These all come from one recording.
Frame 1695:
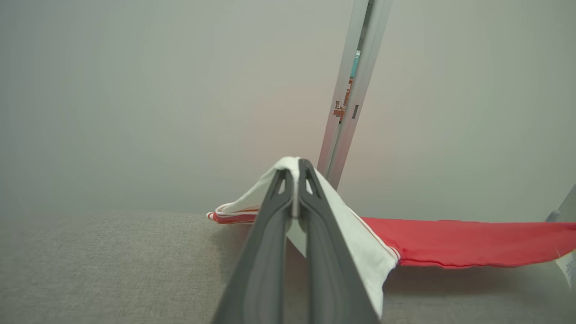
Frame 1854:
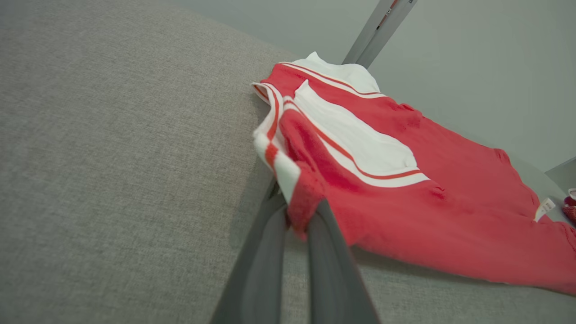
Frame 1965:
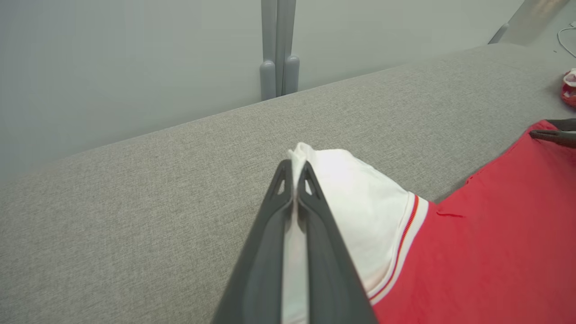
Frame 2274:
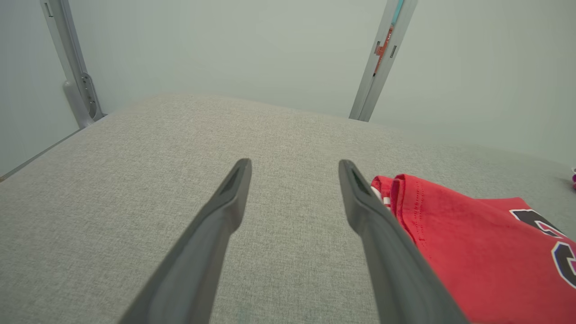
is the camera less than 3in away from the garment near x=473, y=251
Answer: No
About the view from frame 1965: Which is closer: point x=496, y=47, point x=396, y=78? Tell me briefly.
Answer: Of point x=496, y=47 and point x=396, y=78, the shallower in depth is point x=396, y=78.
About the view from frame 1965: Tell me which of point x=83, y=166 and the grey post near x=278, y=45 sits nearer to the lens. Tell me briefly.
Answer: Of point x=83, y=166 and the grey post near x=278, y=45, the camera is closer to point x=83, y=166.
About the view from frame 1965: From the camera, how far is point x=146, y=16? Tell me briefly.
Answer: The camera is separated from point x=146, y=16 by 14.4in.
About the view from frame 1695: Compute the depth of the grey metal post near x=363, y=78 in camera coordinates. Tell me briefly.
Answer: In camera coordinates, the grey metal post near x=363, y=78 has a depth of 20.4in.
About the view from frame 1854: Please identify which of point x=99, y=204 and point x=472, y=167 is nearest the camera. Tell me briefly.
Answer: Checking point x=99, y=204 against point x=472, y=167, the one with less depth is point x=99, y=204.
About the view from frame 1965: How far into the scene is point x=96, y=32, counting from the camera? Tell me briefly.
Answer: The range from the camera to point x=96, y=32 is 13.8in.
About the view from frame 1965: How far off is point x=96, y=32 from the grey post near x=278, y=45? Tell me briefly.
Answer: The straight-line distance between the grey post near x=278, y=45 and point x=96, y=32 is 13.7in.
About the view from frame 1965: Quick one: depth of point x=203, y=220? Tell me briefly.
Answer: The distance from the camera to point x=203, y=220 is 7.1in.
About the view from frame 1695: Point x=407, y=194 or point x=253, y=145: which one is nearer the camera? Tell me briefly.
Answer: Looking at point x=407, y=194 and point x=253, y=145, what sits nearer the lens is point x=253, y=145.
